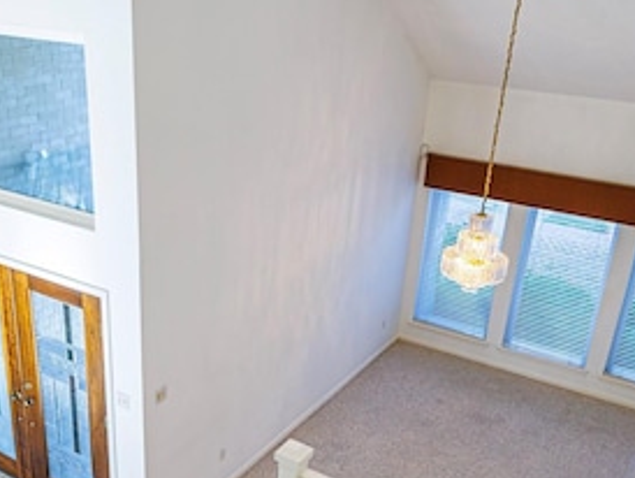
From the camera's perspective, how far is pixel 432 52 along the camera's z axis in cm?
684

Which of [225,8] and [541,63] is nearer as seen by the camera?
[225,8]

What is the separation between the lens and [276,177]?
5.28 metres

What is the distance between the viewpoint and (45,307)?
4918 mm

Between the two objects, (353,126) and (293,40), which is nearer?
(293,40)

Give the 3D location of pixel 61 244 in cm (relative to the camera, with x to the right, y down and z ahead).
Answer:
(-155, 4, 454)

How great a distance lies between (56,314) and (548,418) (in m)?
4.42

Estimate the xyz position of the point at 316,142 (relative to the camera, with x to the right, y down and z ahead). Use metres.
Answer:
(-0.03, -0.68, 5.68)

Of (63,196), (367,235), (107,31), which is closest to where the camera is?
(107,31)

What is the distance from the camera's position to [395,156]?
7086mm

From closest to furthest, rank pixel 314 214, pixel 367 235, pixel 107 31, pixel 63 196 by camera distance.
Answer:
pixel 107 31, pixel 63 196, pixel 314 214, pixel 367 235

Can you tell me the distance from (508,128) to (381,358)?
250cm

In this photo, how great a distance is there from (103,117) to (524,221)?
4.62 metres

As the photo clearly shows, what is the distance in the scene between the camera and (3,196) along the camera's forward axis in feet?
15.8

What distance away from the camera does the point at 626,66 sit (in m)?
5.96

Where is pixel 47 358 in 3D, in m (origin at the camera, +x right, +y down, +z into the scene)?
(-1.85, 0.82, 5.09)

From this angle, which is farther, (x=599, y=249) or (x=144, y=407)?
(x=599, y=249)

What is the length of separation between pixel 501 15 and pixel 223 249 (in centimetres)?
256

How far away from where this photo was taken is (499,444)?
255 inches

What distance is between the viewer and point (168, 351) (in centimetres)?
461

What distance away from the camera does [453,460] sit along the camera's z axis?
20.3 ft

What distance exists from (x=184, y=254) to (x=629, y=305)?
14.9ft

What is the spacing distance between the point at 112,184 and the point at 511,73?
3.83m
